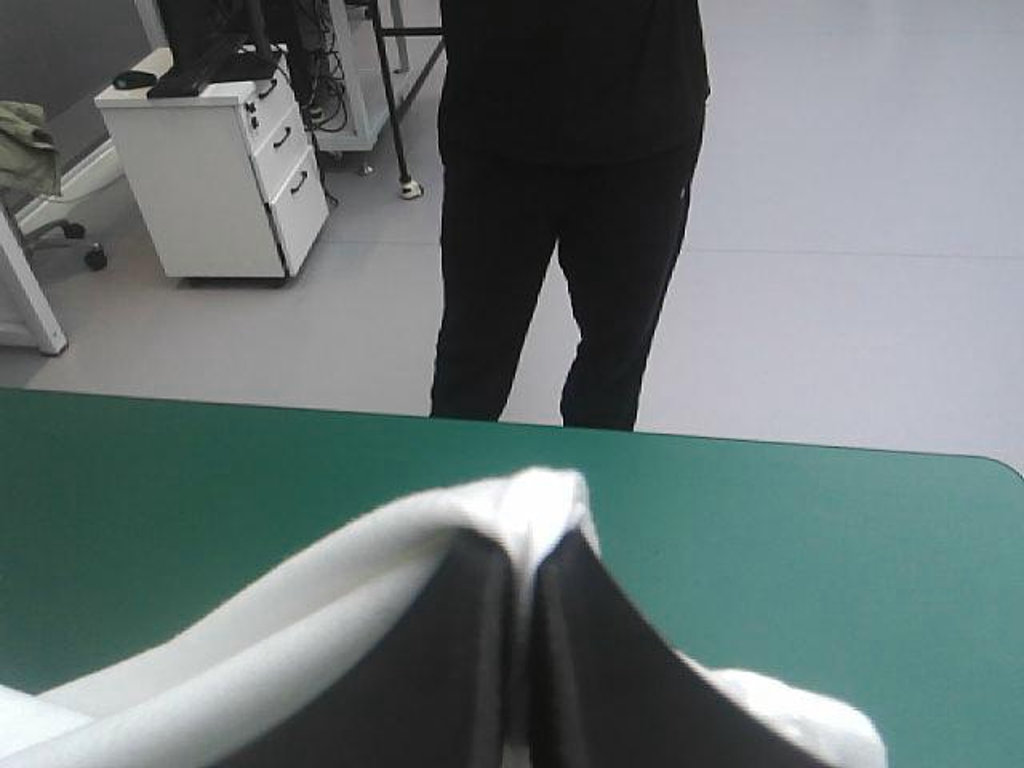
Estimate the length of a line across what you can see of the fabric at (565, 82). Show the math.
True size ≈ 34.8 cm
Endpoints: (445, 82), (708, 82)
Apparent size = 708 - 445 = 263 px
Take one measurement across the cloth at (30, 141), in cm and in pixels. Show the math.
True size ≈ 27.9 cm
Endpoints: (30, 104), (30, 191)
Apparent size = 191 - 104 = 87 px
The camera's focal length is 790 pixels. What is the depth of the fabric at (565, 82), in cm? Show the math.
Depth = focal length × true size / apparent size = 790 × 34.8 / 263 = 104.5 cm
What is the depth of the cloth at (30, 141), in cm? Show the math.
Depth = focal length × true size / apparent size = 790 × 27.9 / 87 = 253.3 cm
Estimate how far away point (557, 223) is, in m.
1.174
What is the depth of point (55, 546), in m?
0.705
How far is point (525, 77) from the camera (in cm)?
99.2
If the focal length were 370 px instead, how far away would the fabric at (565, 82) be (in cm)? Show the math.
Depth = focal length × true size / apparent size = 370 × 34.8 / 263 = 49.0 cm
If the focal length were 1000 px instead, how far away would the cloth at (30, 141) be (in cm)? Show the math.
Depth = focal length × true size / apparent size = 1000 × 27.9 / 87 = 320.7 cm
